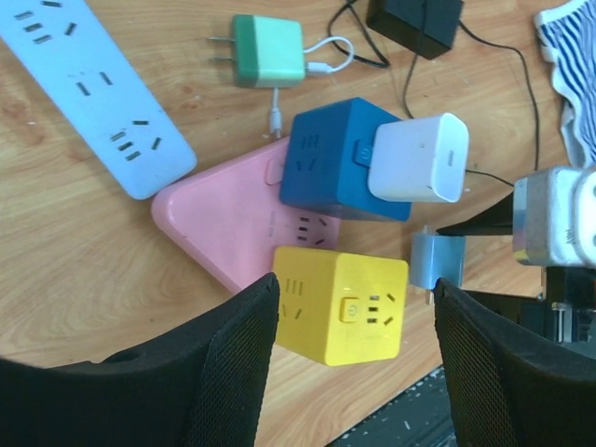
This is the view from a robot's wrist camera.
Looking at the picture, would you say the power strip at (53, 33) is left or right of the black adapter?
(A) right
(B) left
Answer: B
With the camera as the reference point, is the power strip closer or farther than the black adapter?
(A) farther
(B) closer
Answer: B
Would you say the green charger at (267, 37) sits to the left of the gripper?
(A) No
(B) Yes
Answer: B
